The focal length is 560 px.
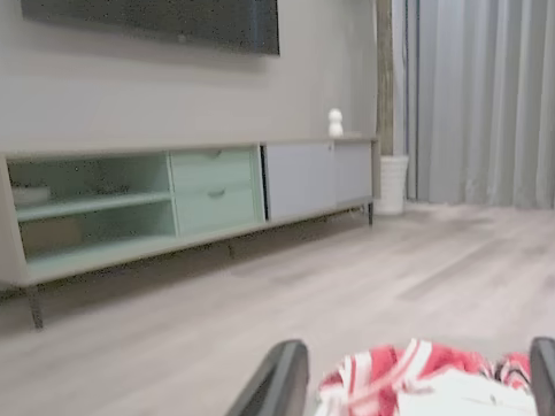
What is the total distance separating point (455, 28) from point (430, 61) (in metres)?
0.272

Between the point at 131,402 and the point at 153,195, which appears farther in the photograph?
the point at 153,195

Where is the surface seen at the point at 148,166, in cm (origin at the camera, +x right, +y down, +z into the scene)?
(-42.8, -13.3, 215.2)

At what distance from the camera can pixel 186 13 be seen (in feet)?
8.114

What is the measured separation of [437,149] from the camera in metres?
4.049

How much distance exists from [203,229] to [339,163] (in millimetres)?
927

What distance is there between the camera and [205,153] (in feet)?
7.330

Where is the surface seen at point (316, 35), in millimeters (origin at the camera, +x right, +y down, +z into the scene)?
(230, -934, 3310)

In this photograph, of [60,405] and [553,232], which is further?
[553,232]

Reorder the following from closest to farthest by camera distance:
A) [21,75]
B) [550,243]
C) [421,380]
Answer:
[421,380], [21,75], [550,243]

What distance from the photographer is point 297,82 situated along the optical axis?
319.8 centimetres

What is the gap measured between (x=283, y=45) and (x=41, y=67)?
4.223 ft

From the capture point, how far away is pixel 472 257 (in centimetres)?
235.6

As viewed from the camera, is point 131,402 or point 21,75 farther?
point 21,75

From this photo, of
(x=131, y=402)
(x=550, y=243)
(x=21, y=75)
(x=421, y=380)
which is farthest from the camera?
(x=550, y=243)

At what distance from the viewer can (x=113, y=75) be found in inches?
92.93

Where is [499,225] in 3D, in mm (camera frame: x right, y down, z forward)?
(1260, 79, 3102)

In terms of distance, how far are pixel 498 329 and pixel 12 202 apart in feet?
4.478

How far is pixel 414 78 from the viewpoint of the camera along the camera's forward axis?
13.486 feet

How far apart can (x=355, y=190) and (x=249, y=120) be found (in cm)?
62.6

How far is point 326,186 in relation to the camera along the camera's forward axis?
282.4 cm

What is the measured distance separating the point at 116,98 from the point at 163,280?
69.9 cm

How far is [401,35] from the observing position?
4.133 metres
